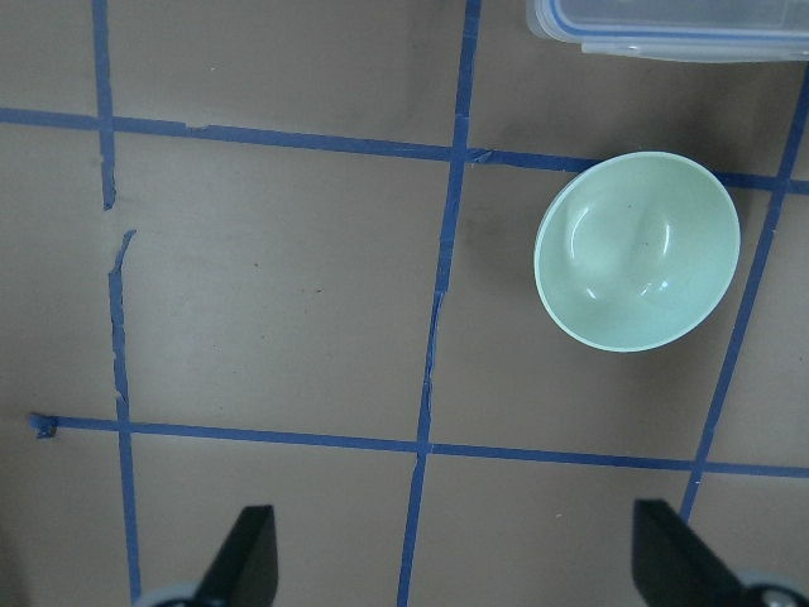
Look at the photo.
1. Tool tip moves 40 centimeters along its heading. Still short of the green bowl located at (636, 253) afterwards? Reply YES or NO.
NO
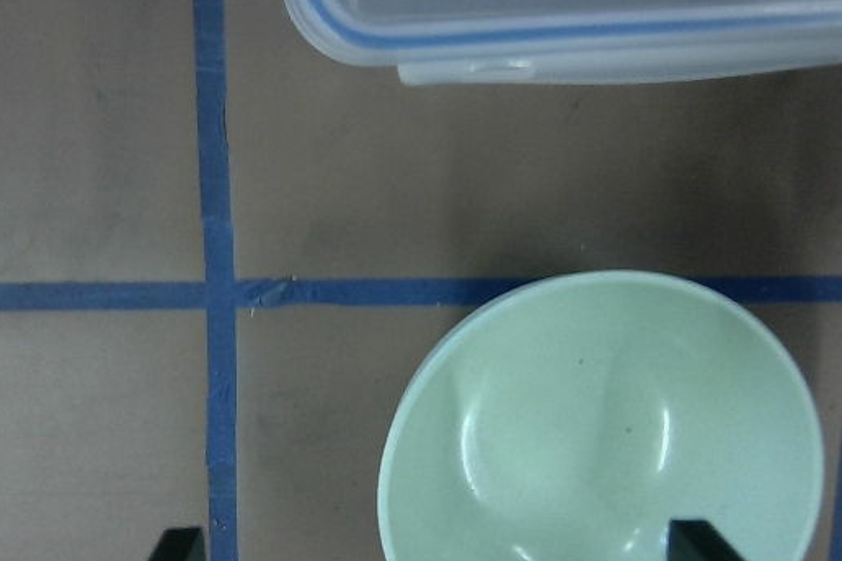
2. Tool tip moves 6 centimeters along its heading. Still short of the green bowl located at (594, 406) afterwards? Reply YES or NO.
YES
